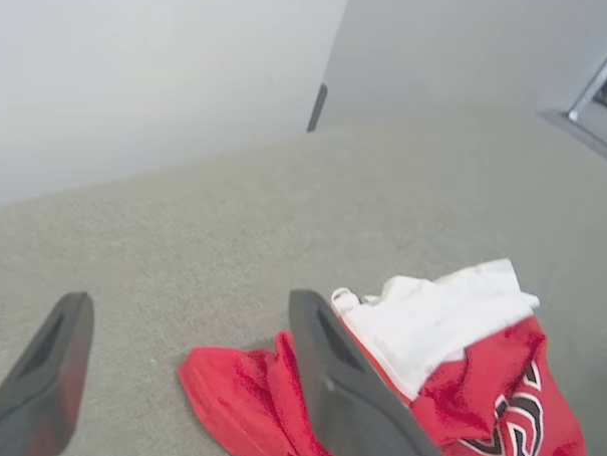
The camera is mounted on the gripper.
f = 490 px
| the garment located at <522, 378> z distance from camera | 31.1 centimetres. |
| point <551, 166> z distance from camera | 67.4 centimetres. |
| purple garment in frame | No. |
| more remote of point <131, 292> and point <138, 46> | Point <138, 46>. |
